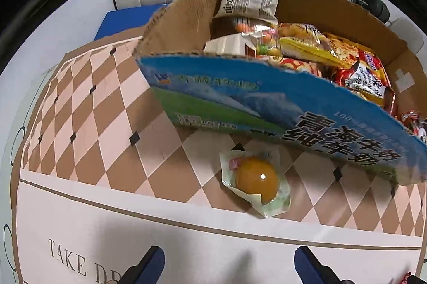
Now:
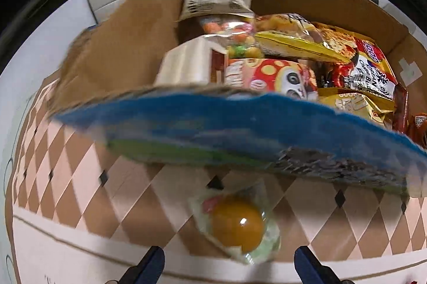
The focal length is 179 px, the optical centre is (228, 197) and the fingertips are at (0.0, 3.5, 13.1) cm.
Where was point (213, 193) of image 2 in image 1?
[238, 153]
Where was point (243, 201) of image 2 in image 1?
[262, 161]
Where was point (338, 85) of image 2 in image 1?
[340, 85]
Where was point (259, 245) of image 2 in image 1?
[273, 200]
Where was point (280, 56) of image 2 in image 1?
[295, 57]
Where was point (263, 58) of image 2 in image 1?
[283, 57]
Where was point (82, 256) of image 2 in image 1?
[98, 212]
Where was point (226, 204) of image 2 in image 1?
[249, 161]
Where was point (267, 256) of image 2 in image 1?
[279, 211]
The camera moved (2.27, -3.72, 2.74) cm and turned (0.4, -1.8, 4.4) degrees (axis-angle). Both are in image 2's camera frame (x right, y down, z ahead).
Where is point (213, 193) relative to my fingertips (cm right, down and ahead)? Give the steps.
Match in image 1: (238, 153)
Lens distortion: small
With the camera's turn undone = (238, 153) rotated by (-0.4, 1.8, -4.4) degrees = (240, 153)
Parallax in y = 153 - 193 = -40 px
Pixels from centre = 153 - 197 = -44 px
Depth = (focal length * move down - pixels from centre * move ahead) / parallax = (179 * (-3.72) - (-44) * 2.74) / (-40) = (-665.88 - (-120.56)) / (-40) = -545.32 / (-40) = 13.6 cm
Right of the camera = (x - centre x) * depth / focal length = (213 - 228) * 13.6 / 179 = -1.1 cm
Down from the camera = (y - centre y) * depth / focal length = (193 - 197) * 13.6 / 179 = -0.3 cm
Offset = (right, down, depth) - fingertips = (-1.1, -0.3, 13.6) - (0.0, 3.5, 13.1) = (-1.1, -3.8, 0.5) cm
Between the fingers? no
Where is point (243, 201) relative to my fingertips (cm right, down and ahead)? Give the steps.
Match in image 1: (262, 161)
Lens distortion: small
With the camera's turn undone = (262, 161) rotated by (-0.4, 1.8, -4.4) degrees = (265, 159)
Parallax in y = 159 - 201 = -42 px
Pixels from centre = 159 - 197 = -38 px
Depth = (focal length * move down - pixels from centre * move ahead) / parallax = (179 * (-3.72) - (-38) * 2.74) / (-42) = (-665.88 - (-104.12)) / (-42) = -561.76 / (-42) = 13.4 cm
Right of the camera = (x - centre x) * depth / focal length = (243 - 228) * 13.4 / 179 = 1.1 cm
Down from the camera = (y - centre y) * depth / focal length = (201 - 197) * 13.4 / 179 = 0.3 cm
Offset = (right, down, depth) - fingertips = (1.1, 0.3, 13.4) - (0.0, 3.5, 13.1) = (1.1, -3.2, 0.3) cm
Between the fingers? no
